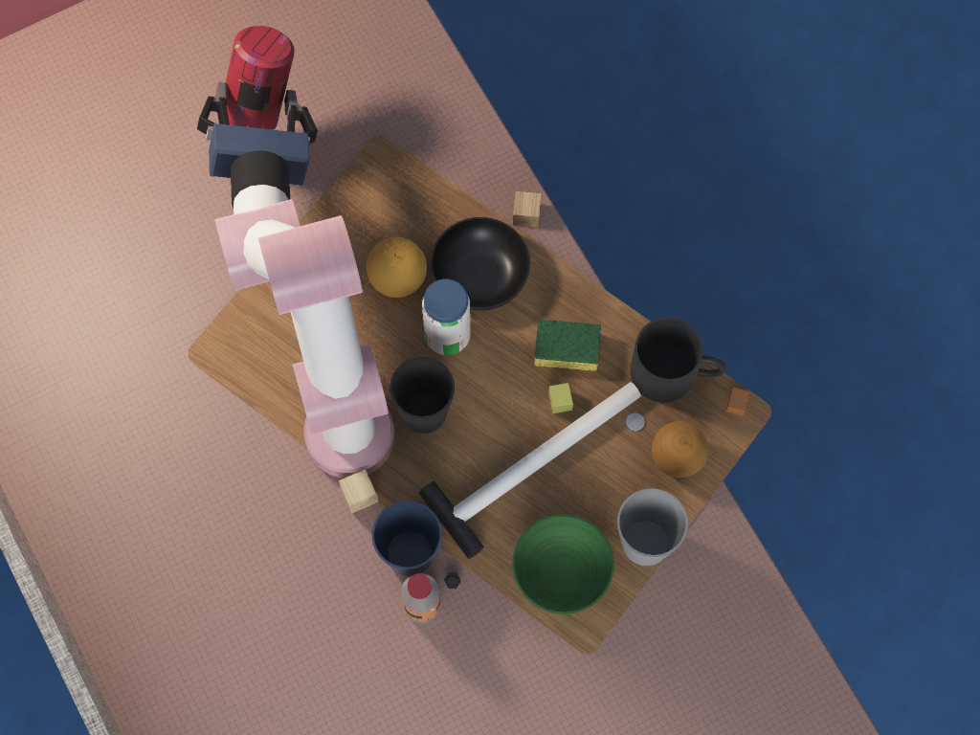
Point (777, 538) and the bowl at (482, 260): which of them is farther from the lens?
Point (777, 538)

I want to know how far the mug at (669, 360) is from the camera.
8.6 feet

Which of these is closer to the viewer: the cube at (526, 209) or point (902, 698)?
The cube at (526, 209)

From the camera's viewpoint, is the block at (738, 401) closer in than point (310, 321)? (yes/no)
No

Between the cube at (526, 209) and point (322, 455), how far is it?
1.5 feet

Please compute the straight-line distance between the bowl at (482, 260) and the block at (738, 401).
1.3 feet

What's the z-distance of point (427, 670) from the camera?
8.2 feet

